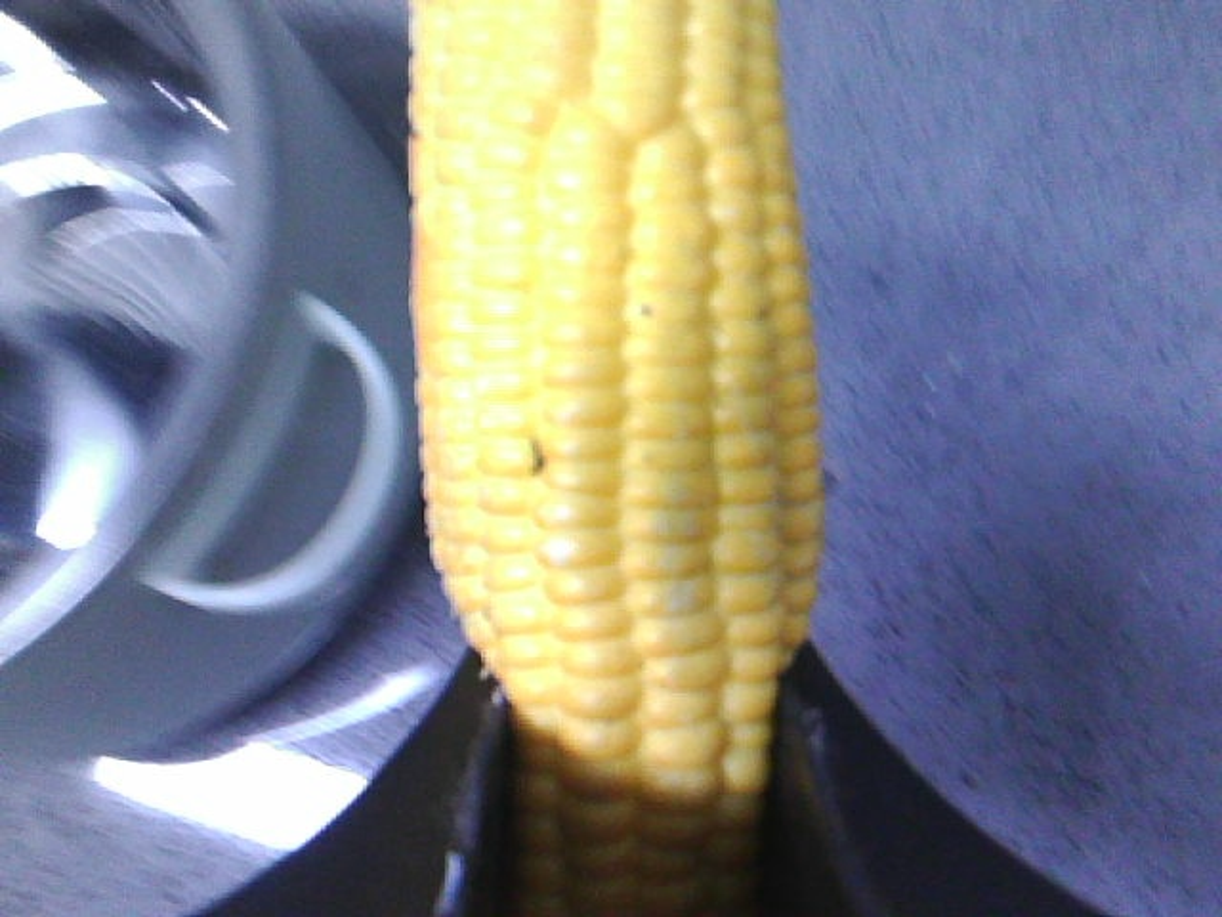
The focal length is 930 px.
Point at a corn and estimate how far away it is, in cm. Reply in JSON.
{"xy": [613, 310], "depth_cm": 8.2}
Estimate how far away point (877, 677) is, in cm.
29.8
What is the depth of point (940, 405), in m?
0.318
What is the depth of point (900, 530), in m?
0.309
